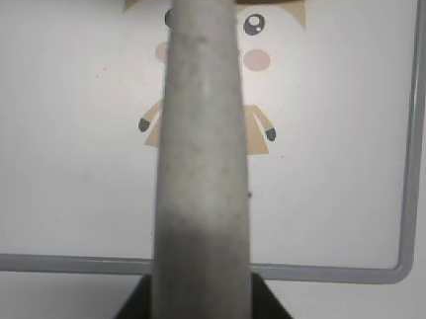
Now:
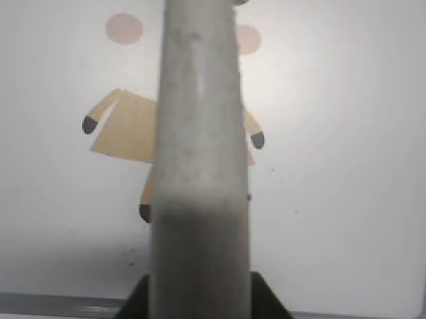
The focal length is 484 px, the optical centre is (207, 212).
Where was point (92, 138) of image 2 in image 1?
[146, 135]
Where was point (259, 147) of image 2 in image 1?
[272, 140]
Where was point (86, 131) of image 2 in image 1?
[141, 130]
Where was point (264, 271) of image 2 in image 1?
[278, 235]
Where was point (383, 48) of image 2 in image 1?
[361, 65]
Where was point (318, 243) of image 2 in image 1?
[318, 212]
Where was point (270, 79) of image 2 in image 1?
[278, 89]
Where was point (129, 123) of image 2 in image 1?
hidden
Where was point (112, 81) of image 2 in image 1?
[160, 92]
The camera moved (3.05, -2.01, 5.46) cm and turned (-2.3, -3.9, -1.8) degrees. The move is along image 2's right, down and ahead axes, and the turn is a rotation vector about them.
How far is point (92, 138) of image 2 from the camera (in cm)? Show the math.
Same point in image 1: (146, 135)
Lens distortion: small
With the camera's turn undone = (146, 135) rotated by (2.3, 3.9, 1.8) degrees = (182, 114)
Disparity in x = 182 - 92 = 90 px
Pixels from centre = 182 - 207 = -25 px
Depth = (focal length * move right - pixels from centre * move ahead) / disparity = (484 * 3.05 - (-25) * 5.46) / 90 = (1476.2 - (-136.5)) / 90 = 1612.7 / 90 = 17.9 cm
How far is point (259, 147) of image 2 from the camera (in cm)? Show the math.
Same point in image 1: (272, 140)
Lens distortion: small
With the camera's turn undone = (272, 140) rotated by (2.3, 3.9, 1.8) degrees = (309, 122)
Disparity in x = 309 - 259 = 50 px
Pixels from centre = 309 - 207 = 102 px
Depth = (focal length * move right - pixels from centre * move ahead) / disparity = (484 * 3.05 - 102 * 5.46) / 50 = (1476.2 - 556.92) / 50 = 919.28 / 50 = 18.4 cm
